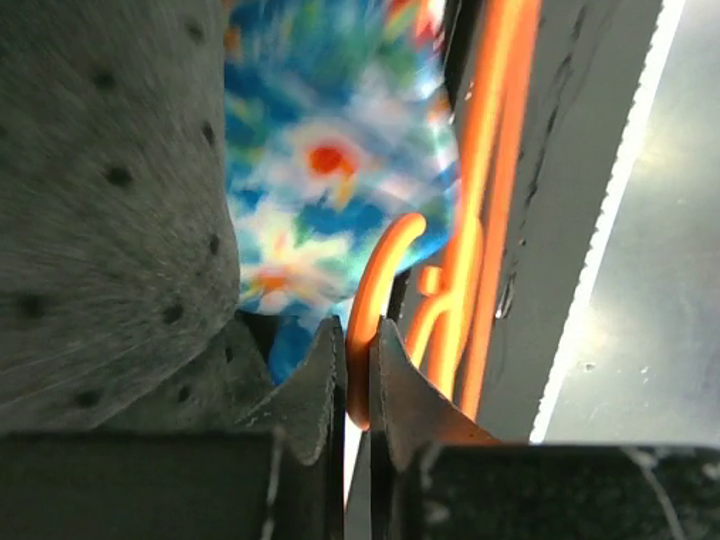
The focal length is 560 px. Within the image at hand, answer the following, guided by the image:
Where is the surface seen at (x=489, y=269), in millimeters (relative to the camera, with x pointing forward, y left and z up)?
(308, -72, 1)

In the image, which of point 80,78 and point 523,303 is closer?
point 80,78

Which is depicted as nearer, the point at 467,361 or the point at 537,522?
the point at 537,522

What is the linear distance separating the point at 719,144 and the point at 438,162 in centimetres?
31.0

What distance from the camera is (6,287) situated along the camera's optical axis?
0.089m

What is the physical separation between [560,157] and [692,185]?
11.3 centimetres

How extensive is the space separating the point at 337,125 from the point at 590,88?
0.223 m

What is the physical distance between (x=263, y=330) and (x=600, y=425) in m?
0.306

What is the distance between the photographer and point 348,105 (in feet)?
0.426

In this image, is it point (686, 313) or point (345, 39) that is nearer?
point (345, 39)

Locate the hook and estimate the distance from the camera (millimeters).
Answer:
(375, 290), 132 millimeters

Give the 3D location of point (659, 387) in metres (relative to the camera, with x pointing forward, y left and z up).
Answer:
(0.391, -0.213, -0.083)

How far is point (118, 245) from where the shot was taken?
0.099 metres

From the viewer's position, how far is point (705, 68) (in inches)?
13.03

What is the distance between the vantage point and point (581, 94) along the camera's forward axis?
0.987 feet

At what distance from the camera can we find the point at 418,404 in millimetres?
88

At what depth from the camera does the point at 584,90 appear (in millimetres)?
301

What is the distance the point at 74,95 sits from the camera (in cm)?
9.9
